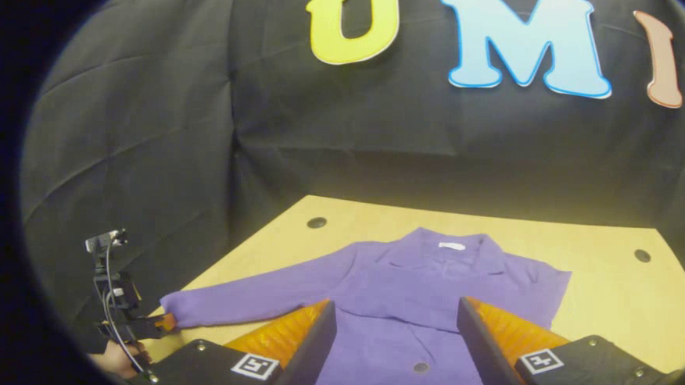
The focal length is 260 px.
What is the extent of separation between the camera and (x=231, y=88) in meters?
0.859

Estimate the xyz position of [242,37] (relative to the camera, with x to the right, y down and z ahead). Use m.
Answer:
(-0.423, -0.656, 0.729)

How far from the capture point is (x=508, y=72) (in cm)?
37.0

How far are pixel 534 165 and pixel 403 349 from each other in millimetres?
478

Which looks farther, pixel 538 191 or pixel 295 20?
pixel 295 20

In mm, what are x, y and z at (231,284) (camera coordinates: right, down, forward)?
(-237, 207, 449)

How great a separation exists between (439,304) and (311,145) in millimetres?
594

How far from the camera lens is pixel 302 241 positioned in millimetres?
580

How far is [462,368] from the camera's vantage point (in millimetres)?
197

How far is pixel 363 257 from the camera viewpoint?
1.595 feet

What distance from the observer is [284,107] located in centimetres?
74.7

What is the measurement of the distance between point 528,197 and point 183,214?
3.975 ft

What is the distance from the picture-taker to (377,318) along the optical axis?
13.28 inches

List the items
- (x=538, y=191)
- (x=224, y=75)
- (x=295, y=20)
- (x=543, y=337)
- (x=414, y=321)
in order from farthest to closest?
1. (x=224, y=75)
2. (x=295, y=20)
3. (x=538, y=191)
4. (x=414, y=321)
5. (x=543, y=337)

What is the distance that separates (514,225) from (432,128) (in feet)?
1.057

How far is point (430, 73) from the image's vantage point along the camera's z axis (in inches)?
18.83

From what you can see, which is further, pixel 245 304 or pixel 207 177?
pixel 207 177

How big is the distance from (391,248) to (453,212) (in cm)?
21.6

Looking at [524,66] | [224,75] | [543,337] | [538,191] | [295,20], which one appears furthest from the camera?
[224,75]

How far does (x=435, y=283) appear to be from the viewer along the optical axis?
1.238ft

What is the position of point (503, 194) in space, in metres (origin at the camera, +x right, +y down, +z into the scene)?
(0.365, 0.005, 0.492)

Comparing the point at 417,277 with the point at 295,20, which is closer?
the point at 417,277

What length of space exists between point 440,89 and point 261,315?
614 millimetres
